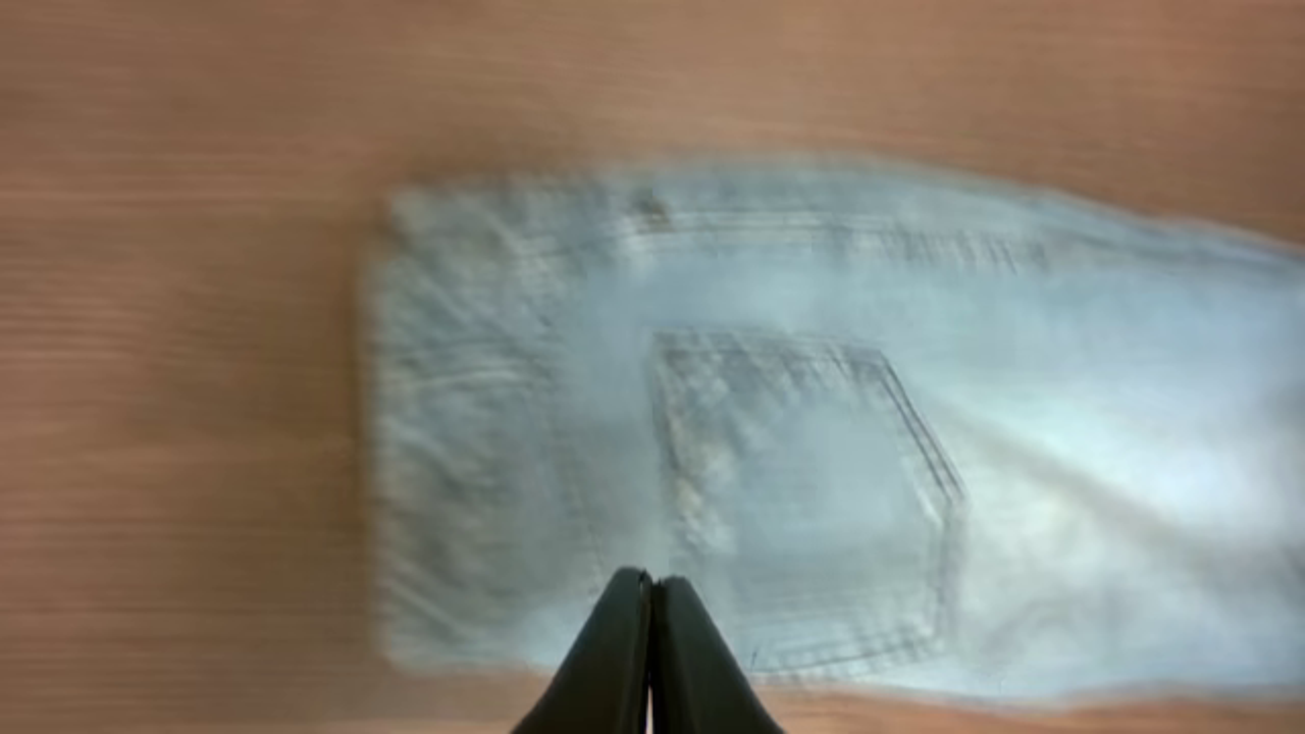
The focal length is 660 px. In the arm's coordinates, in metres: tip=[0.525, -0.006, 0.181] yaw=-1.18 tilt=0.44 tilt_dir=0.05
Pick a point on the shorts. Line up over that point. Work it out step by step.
Shorts: at (816, 472)
Going straight down, the gripper lands at: (582, 431)
Error right in the picture ~ 0.105 m
Error up in the picture ~ -0.019 m
Picture right, in the arm's axes = (cos(yaw), sin(yaw)) = (cos(-1.18), sin(-1.18)) = (0.381, -0.925)
Picture up, in the arm's axes = (-sin(yaw), cos(yaw)) = (0.925, 0.381)
Move = error right * picture right + error up * picture up = 0.105 * (0.381, -0.925) + (-0.019) * (0.925, 0.381) = (0.022, -0.104) m
New position = tip + move = (0.525, -0.006) + (0.022, -0.104) = (0.547, -0.110) m
Length of the move = sqrt(0.022**2 + (-0.104)**2) = 0.106 m
Lined up to begin with (within 0.02 m)? 0.106 >= 0.02, so no
